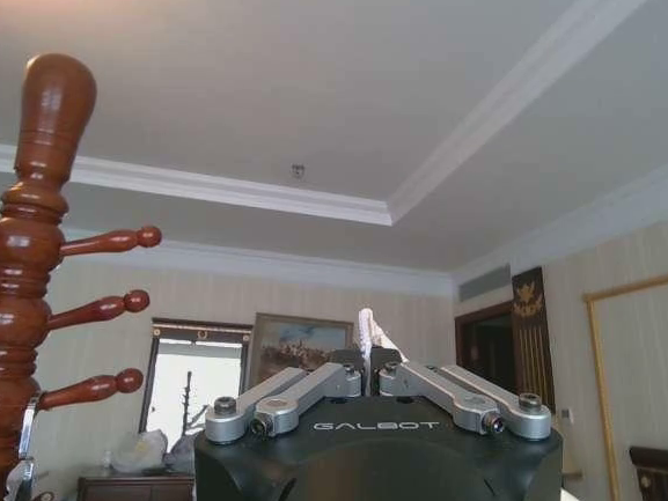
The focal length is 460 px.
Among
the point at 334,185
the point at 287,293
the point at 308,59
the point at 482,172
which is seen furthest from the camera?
the point at 287,293

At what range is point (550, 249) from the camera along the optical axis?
9.872 feet

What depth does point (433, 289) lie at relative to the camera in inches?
164.47

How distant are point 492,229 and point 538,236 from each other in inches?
12.72

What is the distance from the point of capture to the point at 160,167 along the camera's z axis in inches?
105.96

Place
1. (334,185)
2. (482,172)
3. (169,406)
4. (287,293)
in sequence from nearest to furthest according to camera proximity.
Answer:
1. (482,172)
2. (334,185)
3. (169,406)
4. (287,293)

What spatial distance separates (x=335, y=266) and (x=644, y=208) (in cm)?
232.0

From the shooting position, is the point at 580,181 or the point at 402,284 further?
the point at 402,284

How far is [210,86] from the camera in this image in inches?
77.50

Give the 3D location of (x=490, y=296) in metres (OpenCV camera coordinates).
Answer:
(1.247, 0.370, 3.622)

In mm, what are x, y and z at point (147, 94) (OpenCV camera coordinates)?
(-829, -696, 2030)

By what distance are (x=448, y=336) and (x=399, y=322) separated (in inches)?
18.82

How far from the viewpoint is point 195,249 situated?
12.092 feet

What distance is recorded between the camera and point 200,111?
2.149 m

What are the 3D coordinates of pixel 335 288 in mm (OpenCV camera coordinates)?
(12, 329, 3929)

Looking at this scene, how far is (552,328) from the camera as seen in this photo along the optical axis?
2911 mm

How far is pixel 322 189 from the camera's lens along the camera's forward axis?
290.6cm

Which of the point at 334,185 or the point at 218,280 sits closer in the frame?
the point at 334,185

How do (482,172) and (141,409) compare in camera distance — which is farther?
(141,409)

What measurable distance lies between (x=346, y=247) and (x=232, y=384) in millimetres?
1364

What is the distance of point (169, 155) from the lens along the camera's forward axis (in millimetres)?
2565

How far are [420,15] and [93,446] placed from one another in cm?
329.6

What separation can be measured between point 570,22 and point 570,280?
174.3cm
